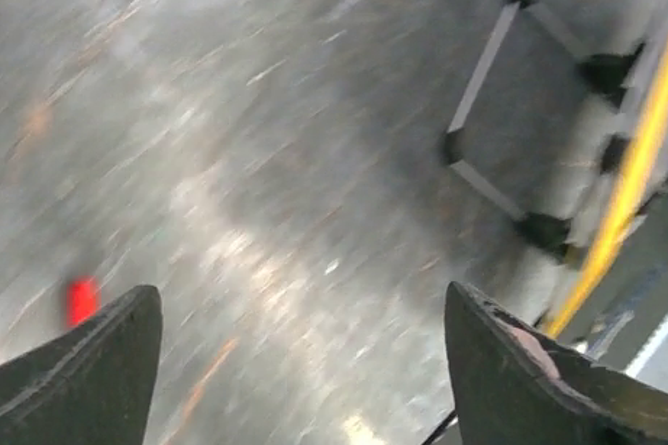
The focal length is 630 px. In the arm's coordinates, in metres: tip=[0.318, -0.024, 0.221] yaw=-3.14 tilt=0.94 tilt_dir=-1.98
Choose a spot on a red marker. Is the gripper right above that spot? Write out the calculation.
Red marker: pixel (83, 290)
Spot straight below the gripper: (111, 239)
Gap right in the picture ~ -0.015 m
Gap up in the picture ~ -0.027 m
Picture right, in the arm's axes = (cos(yaw), sin(yaw)) = (cos(-3.14), sin(-3.14)) = (-1.000, -0.002)
Picture up, in the arm's axes = (-sin(yaw), cos(yaw)) = (0.002, -1.000)
Move = gap right * picture right + gap up * picture up = -0.015 * (-1.000, -0.002) + (-0.027) * (0.002, -1.000) = (0.015, 0.027) m
New position = tip + move = (0.318, -0.024) + (0.015, 0.027) = (0.333, 0.003) m
Distance to move = sqrt(0.015**2 + 0.027**2) = 0.031 m
Lined up (within 0.02 m)? 0.031 >= 0.02, so no
